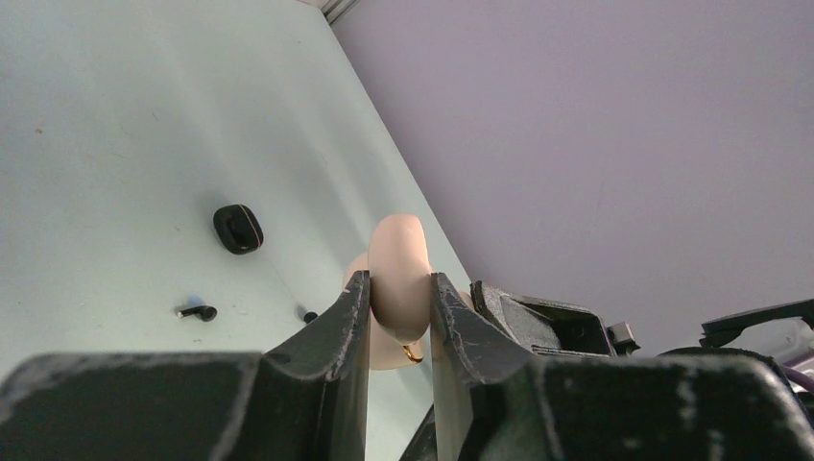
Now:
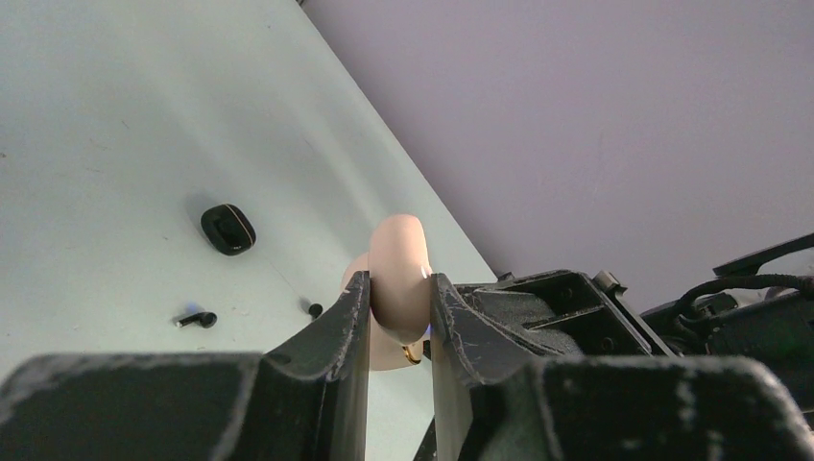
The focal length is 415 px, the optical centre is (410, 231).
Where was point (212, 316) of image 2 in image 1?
[213, 310]
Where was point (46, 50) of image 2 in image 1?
[90, 39]
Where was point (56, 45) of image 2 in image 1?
[99, 36]
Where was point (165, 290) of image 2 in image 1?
[171, 280]
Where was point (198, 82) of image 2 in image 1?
[224, 85]
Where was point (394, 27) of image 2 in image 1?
[414, 55]
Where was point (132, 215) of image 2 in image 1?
[149, 204]
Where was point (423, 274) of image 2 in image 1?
moved
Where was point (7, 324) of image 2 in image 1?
[20, 294]
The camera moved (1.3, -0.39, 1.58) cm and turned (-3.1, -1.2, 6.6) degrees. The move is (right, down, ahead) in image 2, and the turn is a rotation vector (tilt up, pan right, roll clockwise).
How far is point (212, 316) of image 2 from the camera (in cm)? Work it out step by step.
Match in image 1: (213, 310)
Lens distortion: small
With the camera's turn undone = (213, 310) rotated by (3.1, 1.2, -6.6) degrees = (234, 307)
Parallax in x = 234 - 212 = 22 px
Pixels from centre = 234 - 410 = -176 px
Depth = (focal length * move right - pixels from centre * move ahead) / parallax = (415 * 1.3 - (-176) * 1.58) / 22 = (539.5 - (-278.08)) / 22 = 817.58 / 22 = 37.2 cm
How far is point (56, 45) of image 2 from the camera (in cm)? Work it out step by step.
Match in image 1: (99, 36)
Lens distortion: small
With the camera's turn undone = (99, 36) rotated by (3.1, 1.2, -6.6) degrees = (83, 49)
Parallax in x = 83 - 56 = 27 px
Pixels from centre = 83 - 410 = -327 px
Depth = (focal length * move right - pixels from centre * move ahead) / parallax = (415 * 1.3 - (-327) * 1.58) / 27 = (539.5 - (-516.66)) / 27 = 1056.16 / 27 = 39.1 cm
